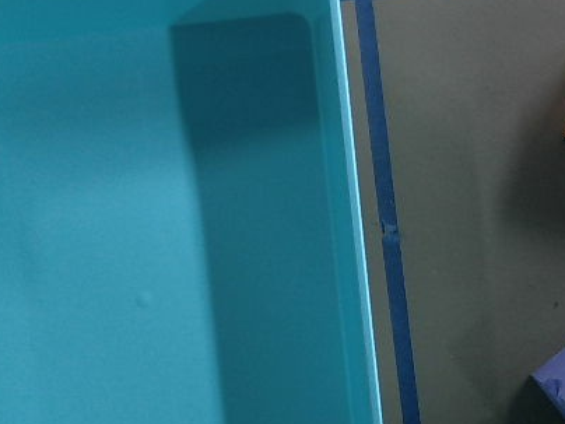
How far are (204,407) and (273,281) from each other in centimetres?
8.2

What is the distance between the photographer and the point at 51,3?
333mm

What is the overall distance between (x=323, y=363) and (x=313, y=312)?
29mm

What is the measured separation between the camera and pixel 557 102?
1.180ft

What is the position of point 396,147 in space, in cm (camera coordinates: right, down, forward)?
(6.4, -3.6, 36.5)

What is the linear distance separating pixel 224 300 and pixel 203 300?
0.01 metres

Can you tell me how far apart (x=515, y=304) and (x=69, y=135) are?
26.9 centimetres

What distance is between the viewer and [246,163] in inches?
14.51

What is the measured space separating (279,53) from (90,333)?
19.1 cm

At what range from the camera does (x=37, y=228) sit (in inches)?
14.78

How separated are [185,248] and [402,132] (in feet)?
0.46

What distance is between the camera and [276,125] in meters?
0.37

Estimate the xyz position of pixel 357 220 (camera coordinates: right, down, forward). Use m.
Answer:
(0.030, 0.003, 0.263)

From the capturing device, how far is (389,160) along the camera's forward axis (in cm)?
36.6

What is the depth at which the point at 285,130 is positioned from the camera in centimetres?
36.7

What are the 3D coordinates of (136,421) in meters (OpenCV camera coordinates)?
(-0.084, 0.120, 0.370)

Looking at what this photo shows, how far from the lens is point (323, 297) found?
365 mm

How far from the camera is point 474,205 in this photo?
0.36 m
